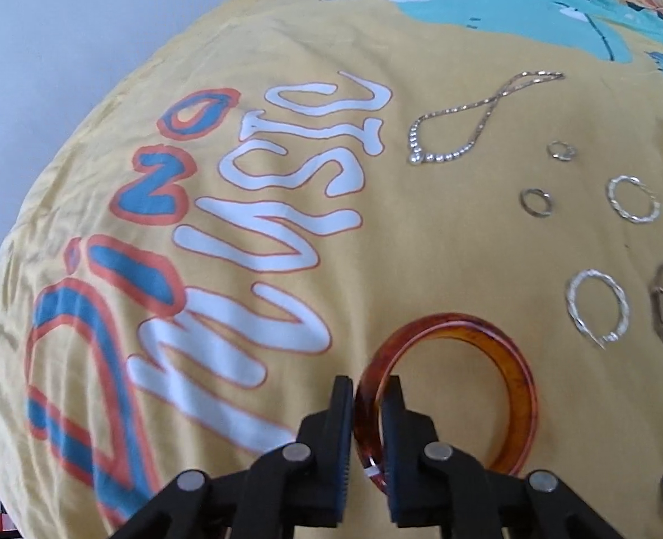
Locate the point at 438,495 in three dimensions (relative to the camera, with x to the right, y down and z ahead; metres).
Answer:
(0.023, 0.050, 0.061)

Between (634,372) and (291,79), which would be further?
(291,79)

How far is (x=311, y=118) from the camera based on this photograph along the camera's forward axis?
24.6cm

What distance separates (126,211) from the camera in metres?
0.24

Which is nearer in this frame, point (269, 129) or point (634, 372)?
point (634, 372)

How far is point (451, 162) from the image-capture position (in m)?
0.20

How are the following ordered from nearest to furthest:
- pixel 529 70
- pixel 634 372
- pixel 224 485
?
1. pixel 224 485
2. pixel 634 372
3. pixel 529 70

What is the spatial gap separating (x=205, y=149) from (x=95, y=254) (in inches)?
4.83

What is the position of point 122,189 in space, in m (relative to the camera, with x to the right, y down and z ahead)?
(-0.195, -0.077, 0.271)

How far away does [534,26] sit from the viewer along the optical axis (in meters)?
0.29

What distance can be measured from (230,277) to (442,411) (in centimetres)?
12.7

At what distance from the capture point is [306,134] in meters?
0.24

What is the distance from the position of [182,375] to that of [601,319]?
0.21 m

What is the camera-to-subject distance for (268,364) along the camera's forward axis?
0.15m

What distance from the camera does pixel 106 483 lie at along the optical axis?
13.5cm

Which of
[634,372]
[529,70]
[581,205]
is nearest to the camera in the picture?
[634,372]

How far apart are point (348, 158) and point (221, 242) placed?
0.313 feet

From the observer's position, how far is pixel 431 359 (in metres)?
0.14

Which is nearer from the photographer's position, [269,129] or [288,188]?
[288,188]

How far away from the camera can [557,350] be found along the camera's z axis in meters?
0.13

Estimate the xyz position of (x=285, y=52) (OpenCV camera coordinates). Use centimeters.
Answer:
(-5.7, -23.9, 32.3)

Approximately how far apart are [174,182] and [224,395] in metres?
0.17

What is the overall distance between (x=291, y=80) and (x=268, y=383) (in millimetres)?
264
